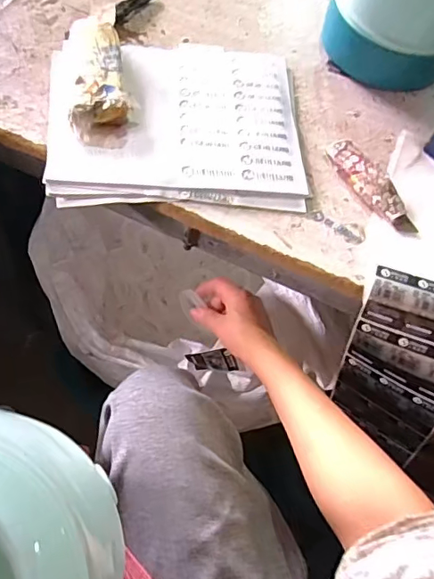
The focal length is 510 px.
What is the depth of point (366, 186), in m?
0.49
